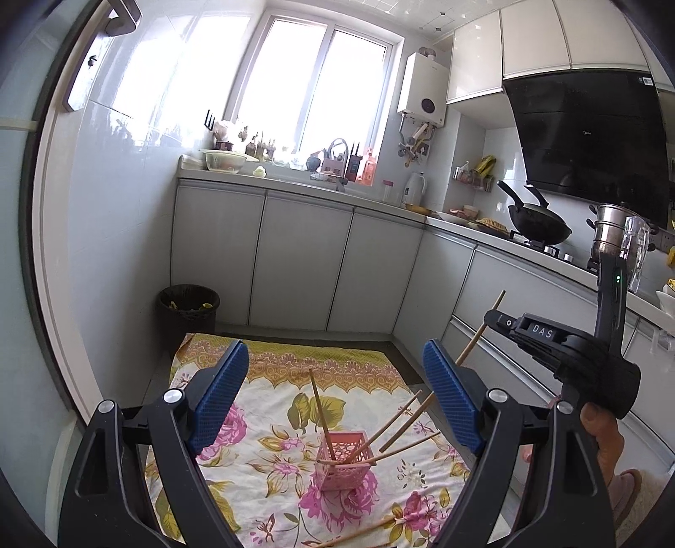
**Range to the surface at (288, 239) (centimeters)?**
roughly 112.8 cm

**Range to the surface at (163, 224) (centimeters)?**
roughly 84.9 cm

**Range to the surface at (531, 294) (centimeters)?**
roughly 68.8 cm

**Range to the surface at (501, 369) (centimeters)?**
roughly 75.3 cm

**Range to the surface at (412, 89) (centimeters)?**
roughly 138.4 cm

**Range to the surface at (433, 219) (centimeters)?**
roughly 120.8 cm

